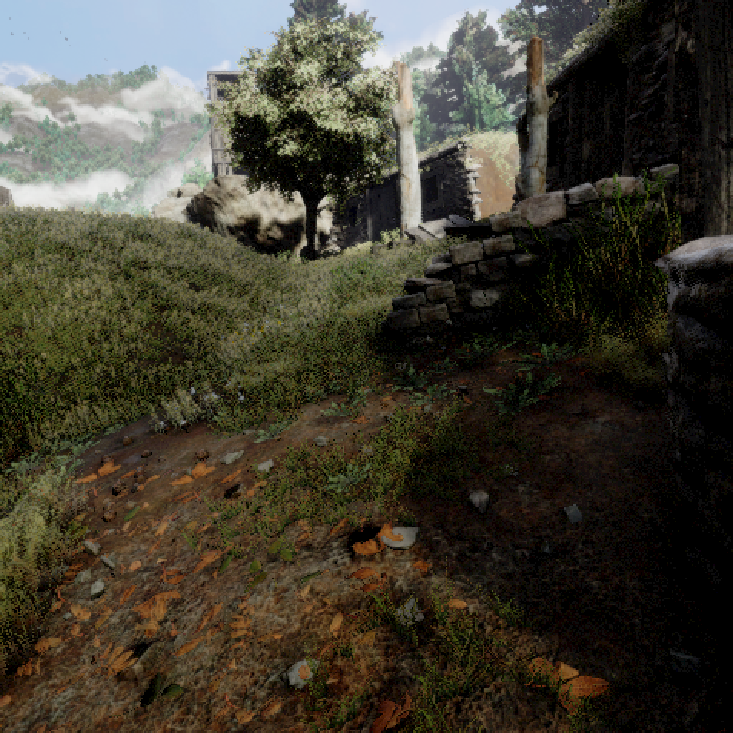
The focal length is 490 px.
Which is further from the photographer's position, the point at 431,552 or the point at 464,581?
the point at 431,552

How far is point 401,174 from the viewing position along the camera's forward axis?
13.3 metres

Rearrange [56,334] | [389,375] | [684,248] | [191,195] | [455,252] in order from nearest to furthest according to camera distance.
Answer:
[684,248] < [389,375] < [455,252] < [56,334] < [191,195]

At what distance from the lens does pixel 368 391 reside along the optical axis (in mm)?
3079

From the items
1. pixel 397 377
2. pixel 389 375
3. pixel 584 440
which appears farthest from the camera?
pixel 389 375

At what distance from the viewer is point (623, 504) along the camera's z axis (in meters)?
1.65

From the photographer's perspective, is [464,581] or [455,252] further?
[455,252]

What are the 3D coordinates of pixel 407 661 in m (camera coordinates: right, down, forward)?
(0.10, 0.75, 1.31)

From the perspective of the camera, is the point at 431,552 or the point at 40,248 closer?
the point at 431,552

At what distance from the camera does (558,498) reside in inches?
69.0

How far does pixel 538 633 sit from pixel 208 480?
1743 mm

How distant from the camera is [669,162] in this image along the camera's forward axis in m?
5.69

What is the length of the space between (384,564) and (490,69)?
135 feet

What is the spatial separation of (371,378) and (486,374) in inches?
29.3

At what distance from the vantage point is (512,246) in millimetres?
3440

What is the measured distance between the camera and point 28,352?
462 centimetres

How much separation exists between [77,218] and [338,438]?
6.96 m

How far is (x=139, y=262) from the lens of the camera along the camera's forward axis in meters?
6.87

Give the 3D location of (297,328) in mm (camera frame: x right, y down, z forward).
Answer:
(-744, -421, 5180)

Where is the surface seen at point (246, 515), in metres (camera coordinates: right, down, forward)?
(-0.52, 0.63, 2.12)

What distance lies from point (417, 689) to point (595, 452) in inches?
44.1

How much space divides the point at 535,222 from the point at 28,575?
340cm

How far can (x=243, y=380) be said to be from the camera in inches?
144
